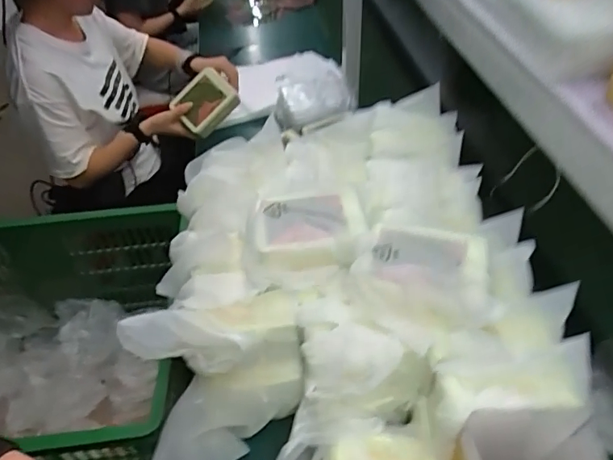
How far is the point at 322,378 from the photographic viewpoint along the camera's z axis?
0.54 meters

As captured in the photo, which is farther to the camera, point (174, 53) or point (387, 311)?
point (174, 53)

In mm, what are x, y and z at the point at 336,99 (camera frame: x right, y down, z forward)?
(74, -318, 1166)

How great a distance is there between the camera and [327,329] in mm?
541

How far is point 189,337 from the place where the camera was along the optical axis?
55.5 cm

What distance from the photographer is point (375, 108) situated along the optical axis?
853 mm

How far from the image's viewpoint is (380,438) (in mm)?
572

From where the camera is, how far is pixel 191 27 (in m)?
1.72

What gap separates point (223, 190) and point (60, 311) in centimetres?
61.1

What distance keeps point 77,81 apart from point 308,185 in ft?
2.27

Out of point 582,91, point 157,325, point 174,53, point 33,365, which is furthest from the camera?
point 174,53

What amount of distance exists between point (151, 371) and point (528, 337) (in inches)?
29.77

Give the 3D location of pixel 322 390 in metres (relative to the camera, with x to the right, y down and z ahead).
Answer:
(0.018, 0.180, 0.536)

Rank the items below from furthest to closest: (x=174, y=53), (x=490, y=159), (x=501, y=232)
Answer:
(x=174, y=53) → (x=490, y=159) → (x=501, y=232)

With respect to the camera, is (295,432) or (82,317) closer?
(295,432)

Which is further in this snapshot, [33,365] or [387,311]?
[33,365]

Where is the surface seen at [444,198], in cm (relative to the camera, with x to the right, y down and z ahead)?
(20.5, -4.6, 70.7)

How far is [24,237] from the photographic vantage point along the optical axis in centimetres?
93.8

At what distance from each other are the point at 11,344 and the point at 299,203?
2.811 feet

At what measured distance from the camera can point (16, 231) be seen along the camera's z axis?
0.93 m

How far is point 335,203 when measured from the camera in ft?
2.05

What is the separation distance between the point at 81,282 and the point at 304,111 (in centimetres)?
66.4

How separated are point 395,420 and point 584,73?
0.45 metres
